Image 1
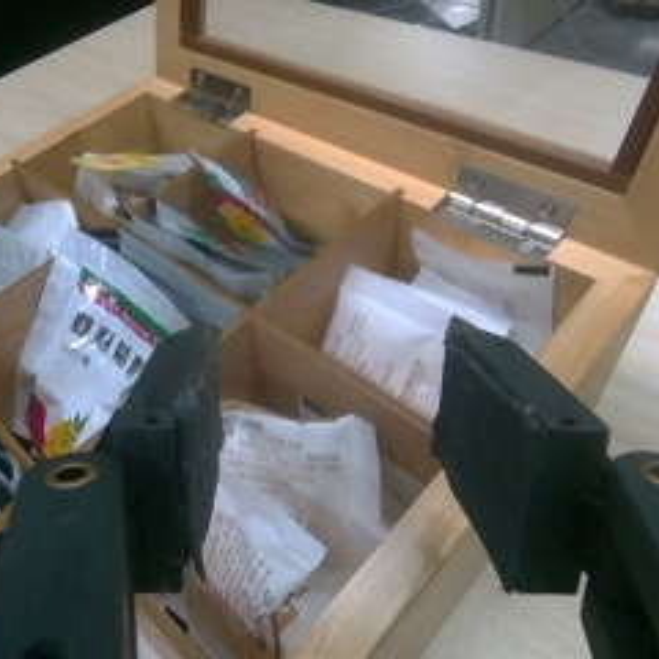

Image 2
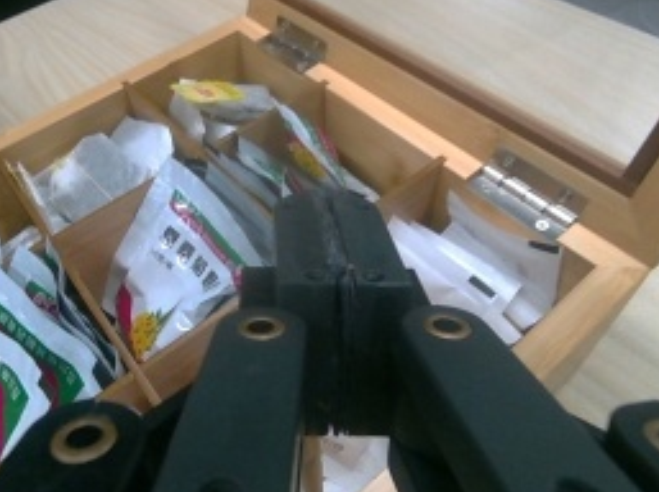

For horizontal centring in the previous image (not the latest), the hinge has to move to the right.
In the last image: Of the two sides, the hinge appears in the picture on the right.
